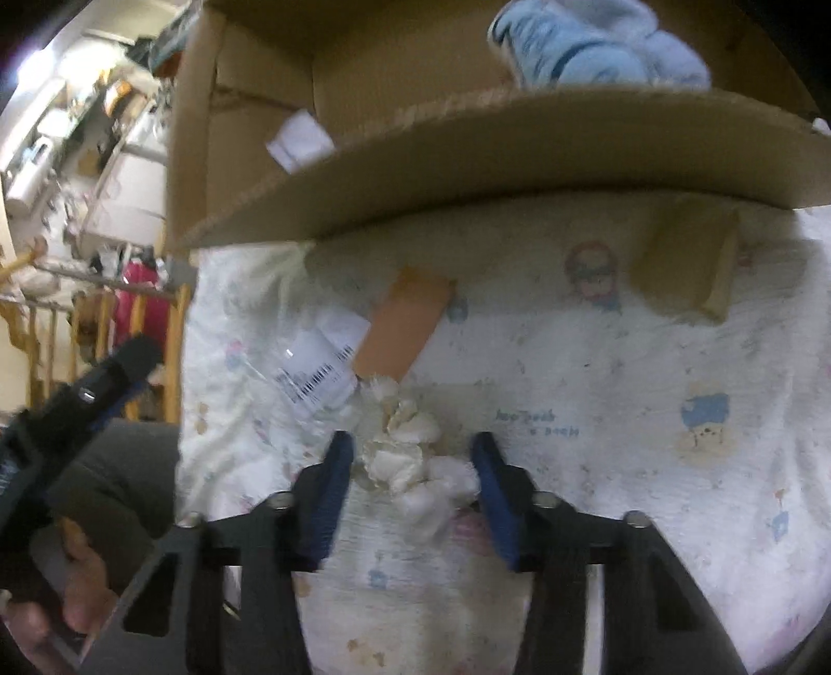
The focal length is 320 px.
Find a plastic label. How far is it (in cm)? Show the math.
Position in the image: (322, 369)
Edge pixels: (299, 417), (346, 309)
Span in the image = sqrt((346 - 299)**2 + (417 - 309)**2) = 118 px
Actual span ~ 5.6 cm
Distance = focal length * actual span / span in the image = 320 * 5.6 / 118 = 15.2 cm
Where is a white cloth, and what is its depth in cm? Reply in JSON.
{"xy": [299, 140], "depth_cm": 13.8}
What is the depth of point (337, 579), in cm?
13.3
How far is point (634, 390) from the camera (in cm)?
9.0
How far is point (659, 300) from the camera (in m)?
0.086
